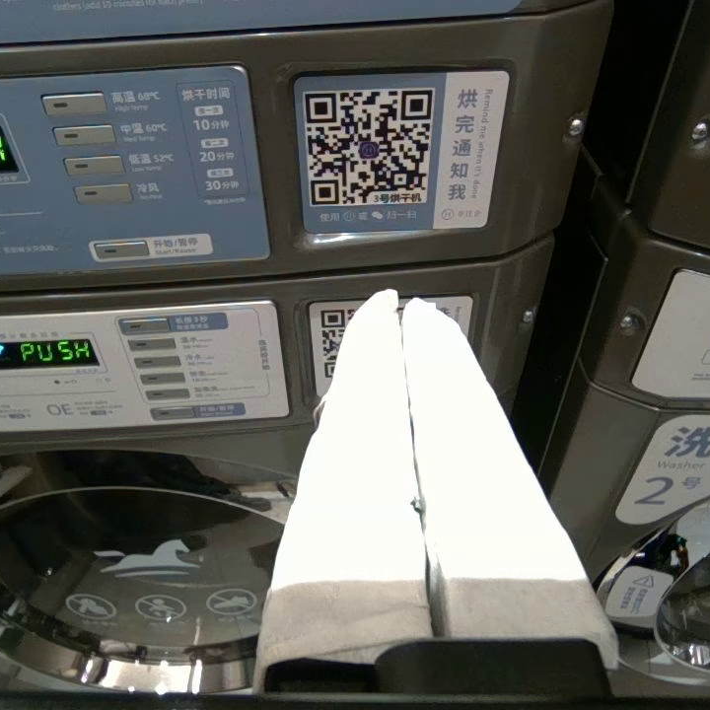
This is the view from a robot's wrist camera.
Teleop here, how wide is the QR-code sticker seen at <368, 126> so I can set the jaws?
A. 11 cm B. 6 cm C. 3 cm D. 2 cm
B. 6 cm
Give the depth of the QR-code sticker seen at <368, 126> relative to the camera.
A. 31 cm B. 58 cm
A. 31 cm
